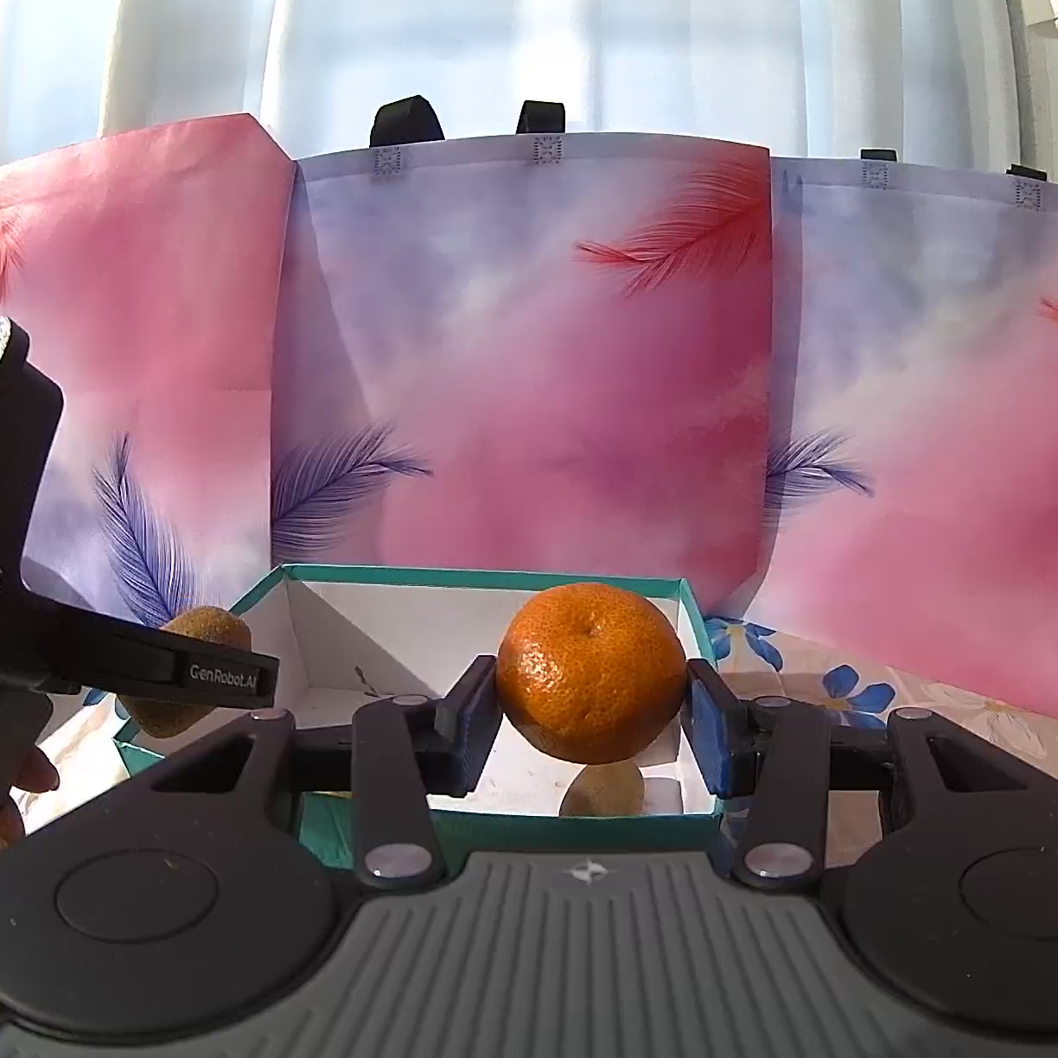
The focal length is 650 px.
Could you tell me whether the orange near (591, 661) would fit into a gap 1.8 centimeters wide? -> no
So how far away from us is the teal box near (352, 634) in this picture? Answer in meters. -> 0.443 meters
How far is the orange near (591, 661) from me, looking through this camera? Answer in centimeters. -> 12.0 centimeters
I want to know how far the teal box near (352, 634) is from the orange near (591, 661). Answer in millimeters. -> 371 millimeters
